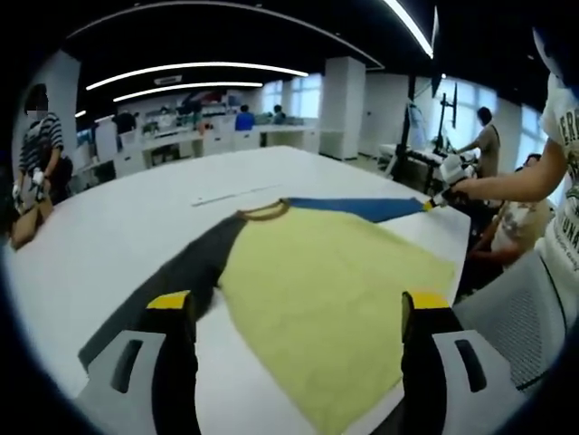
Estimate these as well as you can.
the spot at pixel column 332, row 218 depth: 429 mm
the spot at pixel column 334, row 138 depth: 4135 mm
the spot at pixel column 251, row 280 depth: 263 mm
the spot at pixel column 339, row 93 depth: 3767 mm
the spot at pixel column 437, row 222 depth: 455 mm
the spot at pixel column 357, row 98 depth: 3855 mm
